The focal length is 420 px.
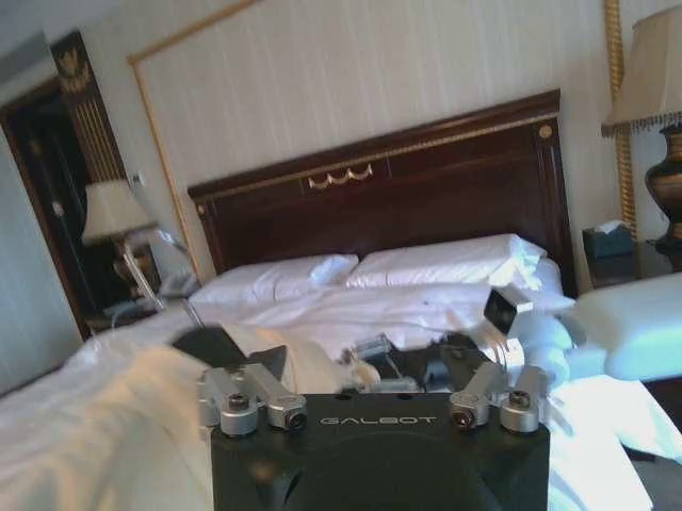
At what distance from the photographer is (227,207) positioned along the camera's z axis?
7.856 feet

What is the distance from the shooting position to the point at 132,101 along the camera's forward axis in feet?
8.356

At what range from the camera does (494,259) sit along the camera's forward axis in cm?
147.3

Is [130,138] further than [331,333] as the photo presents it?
Yes

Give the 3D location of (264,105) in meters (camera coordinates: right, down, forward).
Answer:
(-0.407, -0.803, 2.170)

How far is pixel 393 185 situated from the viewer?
1957 mm

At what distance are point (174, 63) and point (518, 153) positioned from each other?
1902mm

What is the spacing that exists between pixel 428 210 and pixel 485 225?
257mm

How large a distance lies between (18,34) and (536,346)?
3.685m

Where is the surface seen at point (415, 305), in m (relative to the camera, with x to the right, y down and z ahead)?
(0.203, 0.126, 1.191)

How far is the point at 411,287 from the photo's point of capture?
1.320 meters

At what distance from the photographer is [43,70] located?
9.223 ft

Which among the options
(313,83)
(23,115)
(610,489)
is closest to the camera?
(610,489)

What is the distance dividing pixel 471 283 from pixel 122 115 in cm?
243.2

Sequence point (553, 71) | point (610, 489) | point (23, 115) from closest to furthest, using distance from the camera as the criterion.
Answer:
point (610, 489), point (553, 71), point (23, 115)

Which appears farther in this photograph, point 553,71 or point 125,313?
point 125,313

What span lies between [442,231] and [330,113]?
2.578ft

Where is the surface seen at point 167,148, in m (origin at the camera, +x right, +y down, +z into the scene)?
(-1.062, -0.680, 2.529)

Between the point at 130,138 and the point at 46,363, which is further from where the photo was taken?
the point at 46,363

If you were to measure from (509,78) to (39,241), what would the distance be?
11.713ft

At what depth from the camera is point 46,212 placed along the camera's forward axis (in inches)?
129.78

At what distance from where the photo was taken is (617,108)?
4.513 feet

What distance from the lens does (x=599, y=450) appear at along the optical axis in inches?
26.09
